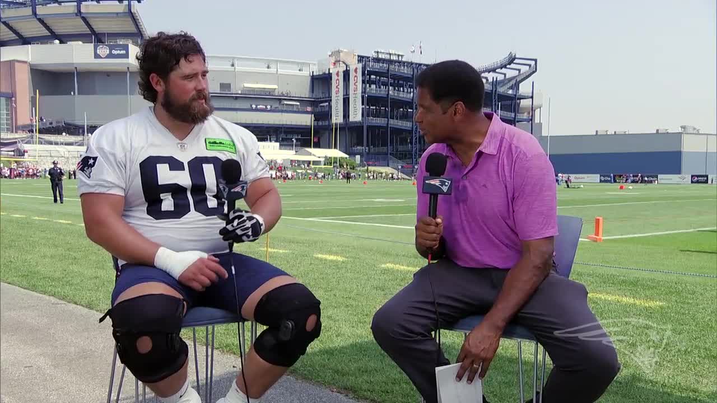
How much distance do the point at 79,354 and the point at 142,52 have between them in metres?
2.32

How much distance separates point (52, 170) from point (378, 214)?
1079cm

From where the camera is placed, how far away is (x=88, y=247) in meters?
9.77

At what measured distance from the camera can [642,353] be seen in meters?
4.41

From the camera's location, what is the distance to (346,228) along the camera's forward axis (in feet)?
46.8

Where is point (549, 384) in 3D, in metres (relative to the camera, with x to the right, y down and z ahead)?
(0.80, 0.77, 2.76)

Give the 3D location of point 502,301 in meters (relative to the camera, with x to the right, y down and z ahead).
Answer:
(0.60, 0.42, 2.74)

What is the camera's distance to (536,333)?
2.77 m

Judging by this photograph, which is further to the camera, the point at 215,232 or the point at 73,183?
the point at 73,183

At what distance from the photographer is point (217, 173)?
3193 mm

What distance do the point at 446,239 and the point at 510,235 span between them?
1.10 ft

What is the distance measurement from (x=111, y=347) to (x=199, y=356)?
27.2 inches

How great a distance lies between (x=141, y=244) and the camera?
288 centimetres

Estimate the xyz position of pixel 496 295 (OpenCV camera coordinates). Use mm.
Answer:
(613, 419, 2908)

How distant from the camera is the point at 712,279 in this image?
24.3 feet

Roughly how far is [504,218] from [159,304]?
1.52 m

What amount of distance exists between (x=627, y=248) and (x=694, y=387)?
24.8 ft

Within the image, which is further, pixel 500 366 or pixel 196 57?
pixel 500 366

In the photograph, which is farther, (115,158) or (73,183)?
(73,183)

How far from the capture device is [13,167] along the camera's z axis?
57094 mm

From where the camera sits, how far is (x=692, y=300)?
6043mm

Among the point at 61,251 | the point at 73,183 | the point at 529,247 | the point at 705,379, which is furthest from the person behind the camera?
the point at 73,183

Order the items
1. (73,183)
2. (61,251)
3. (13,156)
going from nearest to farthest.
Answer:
(61,251), (73,183), (13,156)
